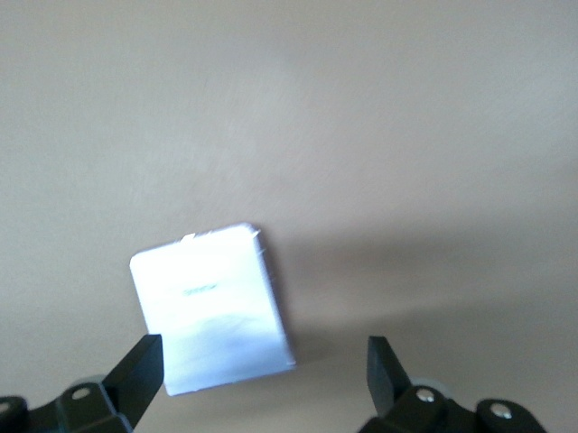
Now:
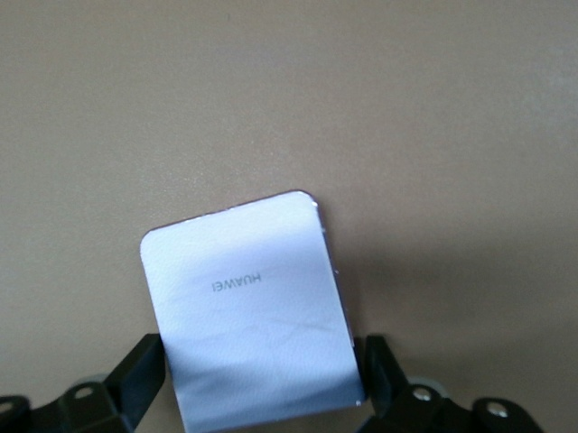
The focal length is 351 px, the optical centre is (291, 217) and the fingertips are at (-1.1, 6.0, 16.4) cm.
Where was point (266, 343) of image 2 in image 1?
[222, 331]
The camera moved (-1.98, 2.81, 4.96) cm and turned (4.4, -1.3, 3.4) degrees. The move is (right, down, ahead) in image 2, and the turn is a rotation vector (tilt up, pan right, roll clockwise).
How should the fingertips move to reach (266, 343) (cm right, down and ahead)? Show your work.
Match in image 1: (222, 331)
Lens distortion: small
With the camera's turn undone = (222, 331) rotated by (-4.4, 1.3, -3.4) degrees = (236, 365)
Shift in x = 236 - 266 = -30 px
Pixels from centre = 236 - 291 = -55 px
Depth = (focal length * move right - pixels from centre * move ahead) / shift = (351 * (-1.98) - (-55) * 4.96) / (-30) = (-694.98 - (-272.8)) / (-30) = -422.18 / (-30) = 14.1 cm
Right of the camera = (x - centre x) * depth / focal length = (266 - 291) * 14.1 / 351 = -1.0 cm
Down from the camera = (y - centre y) * depth / focal length = (343 - 217) * 14.1 / 351 = 5.1 cm
From the fingertips = (right, down, depth) - fingertips = (-1.0, 5.1, 14.1) - (-1.1, 6.0, 16.4) = (0.1, -0.9, -2.3) cm
If I closed now, would that point be between the fingertips? maybe
